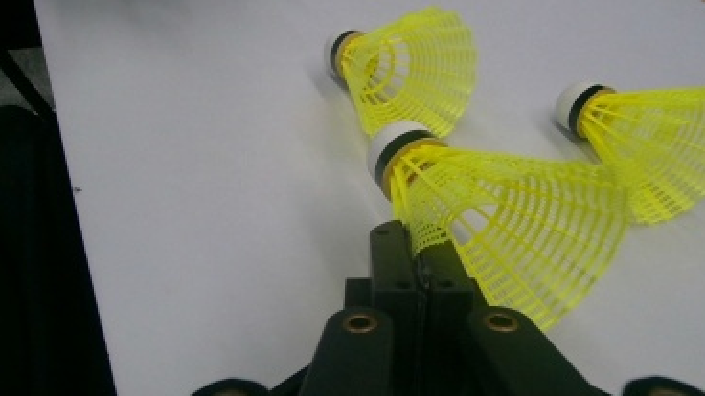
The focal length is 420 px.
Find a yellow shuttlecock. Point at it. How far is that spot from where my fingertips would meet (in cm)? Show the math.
Where the fingertips would meet: pixel (403, 252), depth ≈ 11.2 cm
Yellow shuttlecock: pixel (669, 136), depth ≈ 19.5 cm
Ahead = object depth - fingertip depth = 19.5 - 11.2 = 8.3 cm
Right of the fingertips ≈ 13.2 cm
Down from the fingertips ≈ -4.9 cm
Straight-line distance = sqrt(ahead^2 + right^2 + down^2) = sqrt(8.3^2 + 13.2^2 + (-4.9)^2) = 16.3 cm
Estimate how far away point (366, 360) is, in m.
0.062
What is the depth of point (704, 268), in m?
0.181
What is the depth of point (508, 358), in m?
0.061
